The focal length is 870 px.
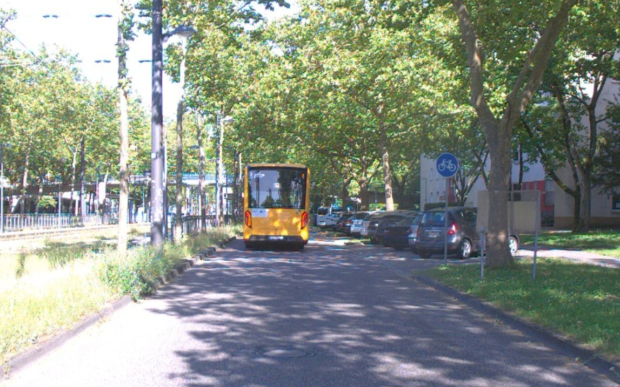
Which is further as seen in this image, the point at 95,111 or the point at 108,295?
the point at 95,111

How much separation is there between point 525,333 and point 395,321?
176 cm

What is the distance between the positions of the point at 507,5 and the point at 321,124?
33.8m

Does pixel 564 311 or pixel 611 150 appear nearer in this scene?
pixel 564 311

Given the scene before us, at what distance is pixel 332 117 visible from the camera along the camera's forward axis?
180 feet

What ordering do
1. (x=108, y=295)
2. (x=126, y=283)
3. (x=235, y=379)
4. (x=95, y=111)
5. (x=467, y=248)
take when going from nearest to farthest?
1. (x=235, y=379)
2. (x=108, y=295)
3. (x=126, y=283)
4. (x=467, y=248)
5. (x=95, y=111)

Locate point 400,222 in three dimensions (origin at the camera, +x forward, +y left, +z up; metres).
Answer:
(34.46, -3.58, -1.08)

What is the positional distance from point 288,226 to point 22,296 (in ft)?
75.6

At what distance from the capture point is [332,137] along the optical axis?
185 feet

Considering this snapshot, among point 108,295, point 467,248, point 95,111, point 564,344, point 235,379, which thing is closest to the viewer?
point 235,379

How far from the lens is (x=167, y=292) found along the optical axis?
50.8ft

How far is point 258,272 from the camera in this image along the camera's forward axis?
20633 mm

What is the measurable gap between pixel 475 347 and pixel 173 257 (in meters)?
13.0

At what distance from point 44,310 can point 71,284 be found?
1817 millimetres

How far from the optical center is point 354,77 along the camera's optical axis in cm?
4111

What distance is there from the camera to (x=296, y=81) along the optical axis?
148 feet

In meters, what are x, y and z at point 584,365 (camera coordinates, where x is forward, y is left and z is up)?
(8.64, -2.71, -1.63)

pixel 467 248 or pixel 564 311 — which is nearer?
pixel 564 311

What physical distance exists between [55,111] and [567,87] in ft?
101

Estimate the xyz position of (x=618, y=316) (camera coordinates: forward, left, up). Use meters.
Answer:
(10.32, -3.64, -1.39)

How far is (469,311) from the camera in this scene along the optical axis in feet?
43.0

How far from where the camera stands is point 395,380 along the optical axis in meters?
7.82

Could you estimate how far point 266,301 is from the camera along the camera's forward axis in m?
14.2
